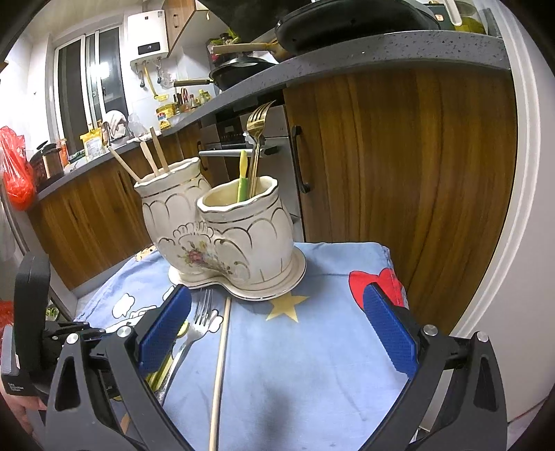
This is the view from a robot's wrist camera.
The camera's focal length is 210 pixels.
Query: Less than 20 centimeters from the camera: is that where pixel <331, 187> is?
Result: Nope
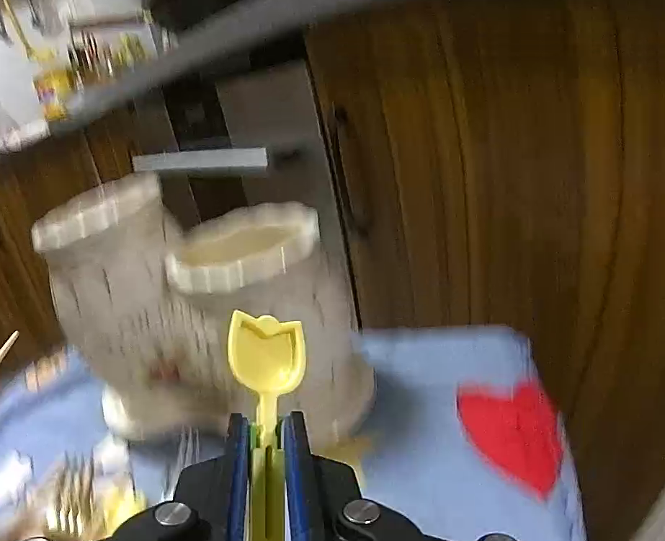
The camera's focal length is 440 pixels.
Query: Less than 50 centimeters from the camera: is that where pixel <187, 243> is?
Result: Yep
